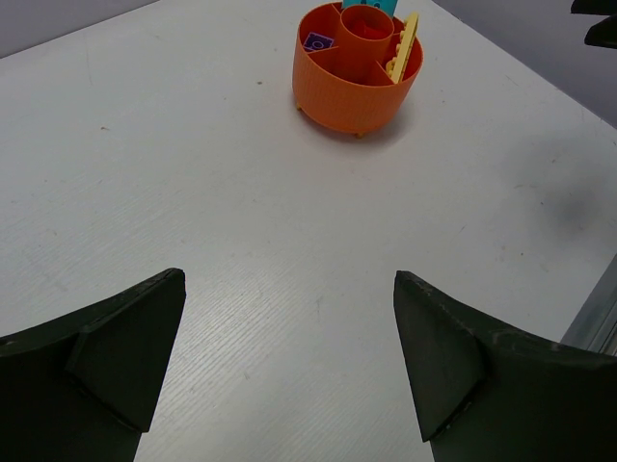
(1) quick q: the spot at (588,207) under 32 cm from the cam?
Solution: No
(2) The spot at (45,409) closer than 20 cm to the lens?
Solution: Yes
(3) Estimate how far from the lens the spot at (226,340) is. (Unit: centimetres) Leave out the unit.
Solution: 35.9
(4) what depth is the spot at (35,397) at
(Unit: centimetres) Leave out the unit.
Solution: 6.8
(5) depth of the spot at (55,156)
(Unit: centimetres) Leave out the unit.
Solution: 42.1
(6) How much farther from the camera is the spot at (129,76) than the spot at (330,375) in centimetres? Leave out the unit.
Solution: 13.1
